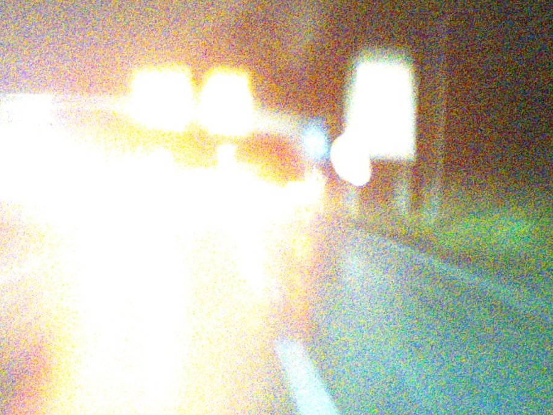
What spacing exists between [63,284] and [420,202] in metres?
25.3

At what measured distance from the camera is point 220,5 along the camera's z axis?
256 ft

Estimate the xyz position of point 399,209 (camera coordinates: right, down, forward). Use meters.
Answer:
(5.02, 0.07, 40.14)

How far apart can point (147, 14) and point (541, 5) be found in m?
51.6

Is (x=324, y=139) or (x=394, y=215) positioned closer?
(x=394, y=215)

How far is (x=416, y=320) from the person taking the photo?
10.6 m

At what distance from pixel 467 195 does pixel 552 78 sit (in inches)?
467

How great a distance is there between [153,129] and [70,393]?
71289mm

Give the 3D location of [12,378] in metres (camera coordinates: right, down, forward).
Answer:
(-2.01, 1.23, 7.51)

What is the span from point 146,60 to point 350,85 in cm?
4239

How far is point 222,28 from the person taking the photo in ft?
259

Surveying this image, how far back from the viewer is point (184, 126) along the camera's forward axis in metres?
78.5

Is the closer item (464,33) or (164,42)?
(464,33)

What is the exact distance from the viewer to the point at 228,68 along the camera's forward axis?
79645 millimetres

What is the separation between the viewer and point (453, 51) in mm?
28713

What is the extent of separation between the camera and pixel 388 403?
6687 mm

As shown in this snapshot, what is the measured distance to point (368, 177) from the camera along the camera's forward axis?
123 feet

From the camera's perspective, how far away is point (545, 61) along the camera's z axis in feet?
99.8

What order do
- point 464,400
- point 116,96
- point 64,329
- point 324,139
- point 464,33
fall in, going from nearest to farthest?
1. point 464,400
2. point 64,329
3. point 464,33
4. point 324,139
5. point 116,96

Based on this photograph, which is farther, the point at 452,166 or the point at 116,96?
the point at 116,96

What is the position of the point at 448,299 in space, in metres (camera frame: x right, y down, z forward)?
(2.18, 1.11, 12.56)

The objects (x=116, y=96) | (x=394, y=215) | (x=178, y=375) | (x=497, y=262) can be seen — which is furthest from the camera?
(x=116, y=96)

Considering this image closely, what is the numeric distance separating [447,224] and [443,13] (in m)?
5.85
